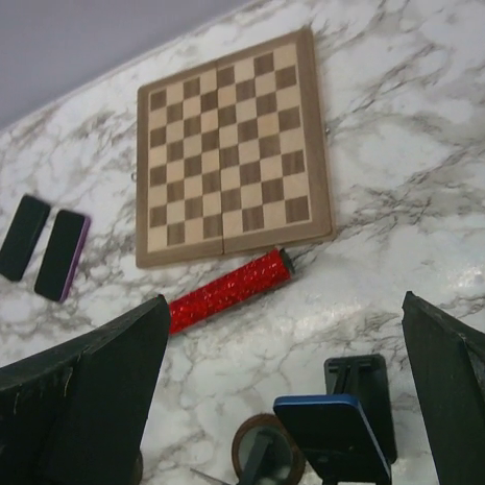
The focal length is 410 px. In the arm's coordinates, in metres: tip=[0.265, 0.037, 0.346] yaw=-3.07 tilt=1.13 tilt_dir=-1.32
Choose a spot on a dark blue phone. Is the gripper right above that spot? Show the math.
Dark blue phone: at (326, 425)
Spot straight below the gripper: (404, 332)
Error right in the image ≈ -0.049 m
Error up in the image ≈ -0.077 m
Image right, in the arm's axes = (cos(yaw), sin(yaw)) = (cos(-3.07), sin(-3.07)) = (-0.997, -0.072)
Image up, in the arm's axes = (-sin(yaw), cos(yaw)) = (0.072, -0.997)
Move = error right × image right + error up × image up = -0.049 × (-0.997, -0.072) + (-0.077) × (0.072, -0.997) = (0.043, 0.080) m
Goal = tip + move = (0.265, 0.037) + (0.043, 0.080) = (0.308, 0.117) m
Distance to move = √(0.043² + 0.080²) = 0.091 m
Lined up (within 0.02 m)? 0.091 ≥ 0.02, so no
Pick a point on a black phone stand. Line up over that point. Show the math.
Black phone stand: at (357, 376)
Spot straight below the gripper: (404, 332)
Error right in the image ≈ -0.045 m
Error up in the image ≈ -0.045 m
Image right, in the arm's axes = (cos(yaw), sin(yaw)) = (cos(-3.07), sin(-3.07)) = (-0.997, -0.072)
Image up, in the arm's axes = (-sin(yaw), cos(yaw)) = (0.072, -0.997)
Move = error right × image right + error up × image up = -0.045 × (-0.997, -0.072) + (-0.045) × (0.072, -0.997) = (0.042, 0.048) m
Goal = tip + move = (0.265, 0.037) + (0.042, 0.048) = (0.307, 0.085) m
Distance to move = √(0.042² + 0.048²) = 0.064 m
Already lined up (within 0.02 m)? 0.064 ≥ 0.02, so no
